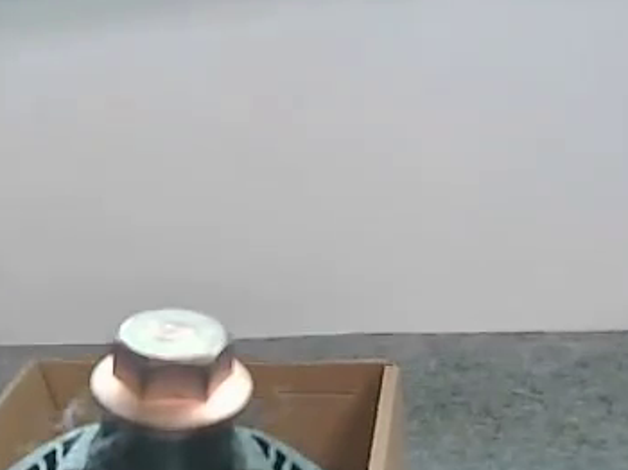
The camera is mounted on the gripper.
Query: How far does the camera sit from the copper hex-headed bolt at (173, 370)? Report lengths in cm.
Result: Looks like 10.4 cm.
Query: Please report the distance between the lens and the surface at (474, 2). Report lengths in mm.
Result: Roughly 383 mm.
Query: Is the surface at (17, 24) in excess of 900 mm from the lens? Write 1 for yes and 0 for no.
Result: 0
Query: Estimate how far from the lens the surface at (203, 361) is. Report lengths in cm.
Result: Looks like 10.4 cm.
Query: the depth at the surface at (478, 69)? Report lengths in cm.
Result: 39.6 cm.
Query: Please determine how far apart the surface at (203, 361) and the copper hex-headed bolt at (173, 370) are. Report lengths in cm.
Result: I'd say 0.4 cm.
